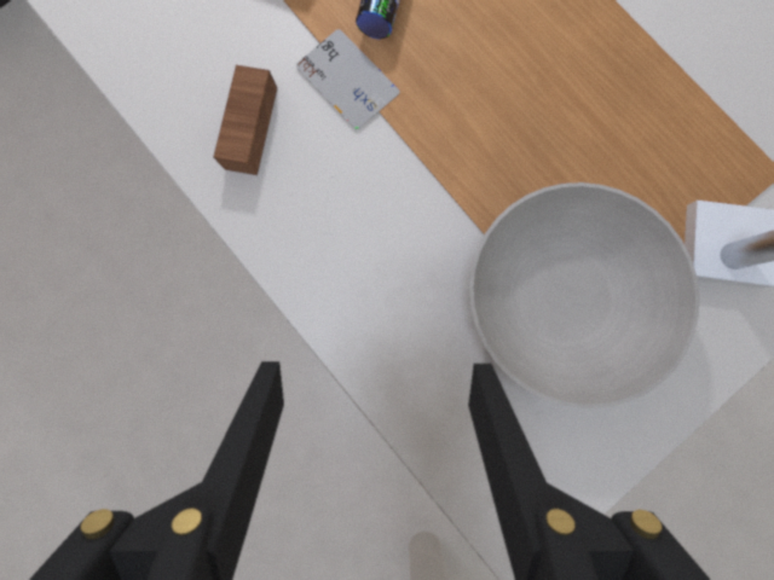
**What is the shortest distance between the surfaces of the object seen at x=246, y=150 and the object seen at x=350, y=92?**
~25 mm

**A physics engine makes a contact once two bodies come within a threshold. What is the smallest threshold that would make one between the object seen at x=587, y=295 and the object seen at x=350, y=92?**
~150 mm

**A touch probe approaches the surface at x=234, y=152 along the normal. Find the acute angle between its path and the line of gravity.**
~1°

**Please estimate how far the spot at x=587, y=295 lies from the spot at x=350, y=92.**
~274 mm

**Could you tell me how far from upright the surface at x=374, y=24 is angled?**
~0°

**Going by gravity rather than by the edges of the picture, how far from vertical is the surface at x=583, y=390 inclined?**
~38°

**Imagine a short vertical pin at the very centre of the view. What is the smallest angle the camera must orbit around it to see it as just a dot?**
~7°

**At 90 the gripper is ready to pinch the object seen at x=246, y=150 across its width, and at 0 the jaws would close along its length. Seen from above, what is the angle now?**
~80°

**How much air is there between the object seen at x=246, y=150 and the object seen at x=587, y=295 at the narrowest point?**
~202 mm

